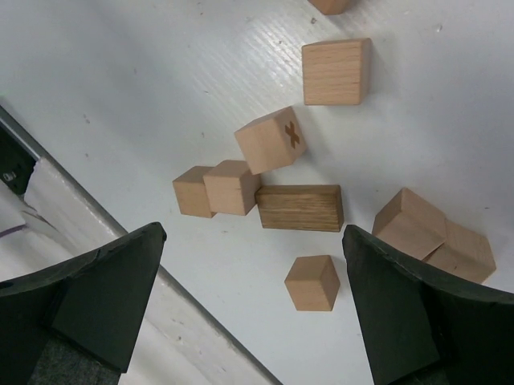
Suppose the picture is drawn on a screen starting at its top row. Which shows up first, the cross or the darker oblong block at (299, 208)? -> the cross
If this photo were flipped upside down, would the cross appear above the darker oblong block at (299, 208)? -> no
